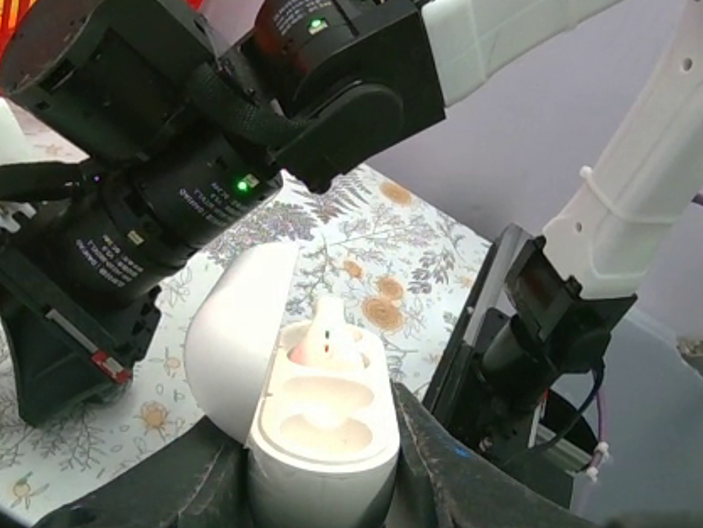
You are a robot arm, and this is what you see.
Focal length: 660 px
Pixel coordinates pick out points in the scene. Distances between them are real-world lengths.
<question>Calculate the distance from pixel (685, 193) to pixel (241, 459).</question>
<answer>about 396 millimeters</answer>
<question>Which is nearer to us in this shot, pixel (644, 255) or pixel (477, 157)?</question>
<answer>pixel (644, 255)</answer>
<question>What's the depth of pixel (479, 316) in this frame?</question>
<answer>about 635 millimeters</answer>
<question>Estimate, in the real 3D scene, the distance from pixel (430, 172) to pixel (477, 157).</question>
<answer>about 59 millimeters</answer>
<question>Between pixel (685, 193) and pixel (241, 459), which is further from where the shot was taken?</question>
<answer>pixel (685, 193)</answer>
